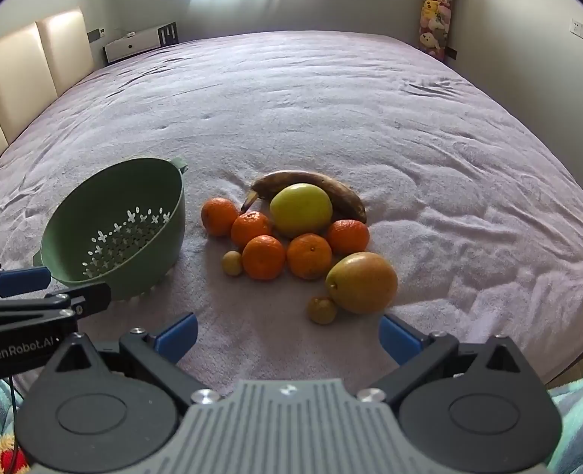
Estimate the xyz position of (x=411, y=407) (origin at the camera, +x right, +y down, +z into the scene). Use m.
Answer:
(0.027, 0.037, 0.050)

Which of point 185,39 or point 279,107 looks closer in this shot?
point 279,107

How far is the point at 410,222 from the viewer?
345mm

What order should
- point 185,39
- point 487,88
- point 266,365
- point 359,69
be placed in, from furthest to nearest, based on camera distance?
point 185,39 → point 487,88 → point 359,69 → point 266,365

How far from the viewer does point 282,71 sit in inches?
29.27

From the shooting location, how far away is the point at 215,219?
320 mm

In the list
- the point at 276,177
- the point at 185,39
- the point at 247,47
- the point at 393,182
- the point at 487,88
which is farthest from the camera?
the point at 185,39

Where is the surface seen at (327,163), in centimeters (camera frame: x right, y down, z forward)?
(5.6, -11.4, 42.5)

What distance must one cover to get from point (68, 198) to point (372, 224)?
1.332 ft

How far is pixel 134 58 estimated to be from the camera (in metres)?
1.238

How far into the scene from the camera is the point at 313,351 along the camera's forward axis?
0.247 meters

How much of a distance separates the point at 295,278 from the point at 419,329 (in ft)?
0.468

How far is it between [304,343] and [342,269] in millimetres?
78

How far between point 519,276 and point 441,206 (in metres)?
0.154

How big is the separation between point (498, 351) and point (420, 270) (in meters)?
0.238

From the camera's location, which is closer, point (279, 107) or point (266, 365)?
point (266, 365)

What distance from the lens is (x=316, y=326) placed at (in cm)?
26.3

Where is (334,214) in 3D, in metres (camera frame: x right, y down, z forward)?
(0.053, -0.028, 0.343)

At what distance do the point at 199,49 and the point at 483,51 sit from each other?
76.70 inches

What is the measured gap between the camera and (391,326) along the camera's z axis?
11.5 centimetres

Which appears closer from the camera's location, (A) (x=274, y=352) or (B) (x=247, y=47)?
(A) (x=274, y=352)

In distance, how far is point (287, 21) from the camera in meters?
1.764

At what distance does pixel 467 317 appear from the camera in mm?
259
